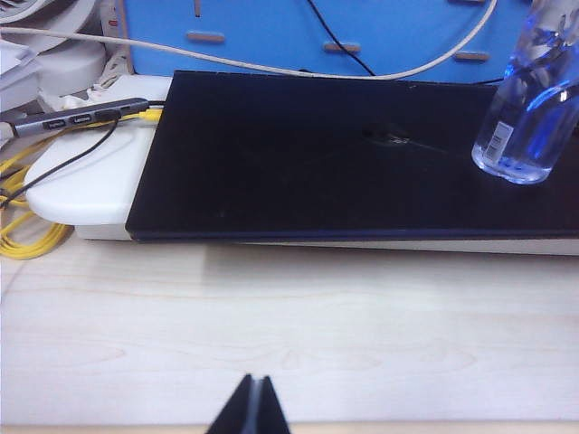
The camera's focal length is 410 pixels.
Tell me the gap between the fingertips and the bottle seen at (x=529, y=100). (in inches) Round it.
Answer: 10 inches.
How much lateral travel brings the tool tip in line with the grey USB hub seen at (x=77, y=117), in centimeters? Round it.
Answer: 18 centimeters to the left.
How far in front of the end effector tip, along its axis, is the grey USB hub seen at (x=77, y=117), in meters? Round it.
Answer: 0.27 meters.
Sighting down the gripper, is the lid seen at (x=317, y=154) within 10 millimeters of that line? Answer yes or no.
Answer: No.
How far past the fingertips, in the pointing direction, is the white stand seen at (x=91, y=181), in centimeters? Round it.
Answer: 21 centimeters.
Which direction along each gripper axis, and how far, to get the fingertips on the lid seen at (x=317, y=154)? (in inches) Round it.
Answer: 1 inch to the right, 1 inch down, 9 inches forward.
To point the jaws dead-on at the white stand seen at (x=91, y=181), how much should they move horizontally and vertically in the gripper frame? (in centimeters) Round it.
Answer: 14 centimeters to the left, 4 centimeters down.
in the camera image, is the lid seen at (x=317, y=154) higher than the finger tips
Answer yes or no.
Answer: Yes.
